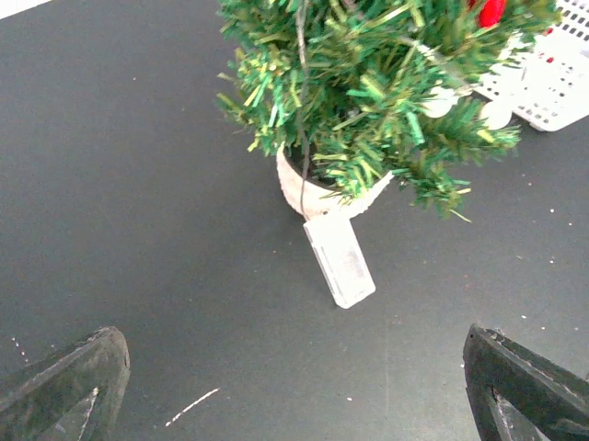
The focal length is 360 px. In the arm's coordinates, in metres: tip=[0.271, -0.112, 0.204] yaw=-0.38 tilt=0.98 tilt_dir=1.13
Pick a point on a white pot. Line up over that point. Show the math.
White pot: pixel (317, 204)
Where the gripper would land: (273, 402)
Error right in the image ≈ 0.028 m
Error up in the image ≈ 0.139 m
Image right, in the arm's axes = (cos(yaw), sin(yaw)) = (cos(-0.38), sin(-0.38)) = (0.929, -0.371)
Image up, in the arm's axes = (-sin(yaw), cos(yaw)) = (0.371, 0.929)
Move = error right · image right + error up · image up = 0.028 · (0.929, -0.371) + 0.139 · (0.371, 0.929) = (0.078, 0.119) m
New position = tip + move = (0.271, -0.112) + (0.078, 0.119) = (0.349, 0.007) m
Distance to move = √(0.078² + 0.119²) = 0.142 m
Lined up before the move (within 0.02 m)? 0.142 ≥ 0.02, so no
